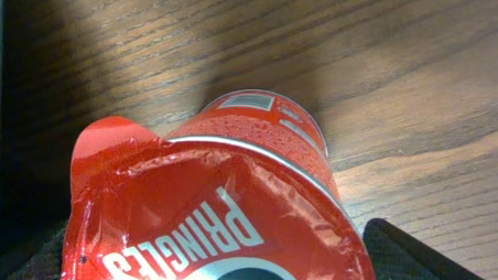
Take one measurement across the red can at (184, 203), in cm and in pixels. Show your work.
Physical size ≈ 5.3 cm
Edge pixels: (73, 203), (337, 203)
Size in the image = 337 − 73 = 264 px
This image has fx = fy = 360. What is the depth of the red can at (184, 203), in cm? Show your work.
Depth = focal length × physical size / size in the image = 360 × 5.3 / 264 = 7.2 cm
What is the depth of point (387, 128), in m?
0.16
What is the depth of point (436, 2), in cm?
14.6
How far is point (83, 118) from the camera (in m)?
0.19
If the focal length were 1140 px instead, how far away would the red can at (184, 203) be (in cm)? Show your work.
Depth = focal length × physical size / size in the image = 1140 × 5.3 / 264 = 22.9 cm
